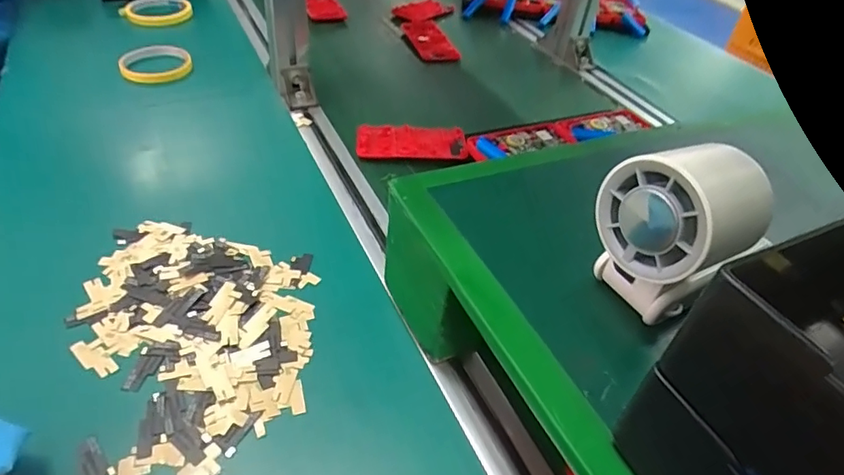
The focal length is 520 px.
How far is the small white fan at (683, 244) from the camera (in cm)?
26.6
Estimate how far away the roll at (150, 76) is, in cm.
68.6
